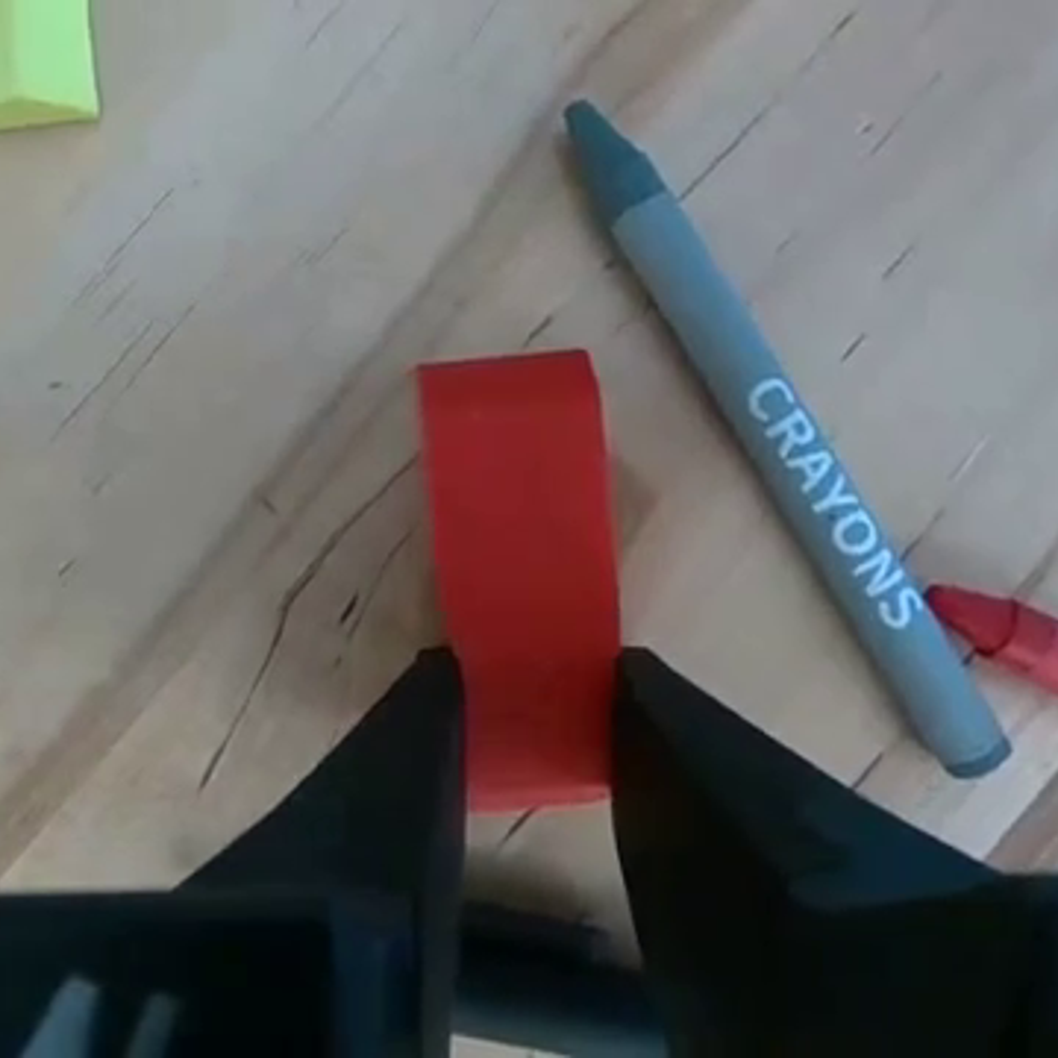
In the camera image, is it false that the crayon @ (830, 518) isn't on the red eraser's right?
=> yes
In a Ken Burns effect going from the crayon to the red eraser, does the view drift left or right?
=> left
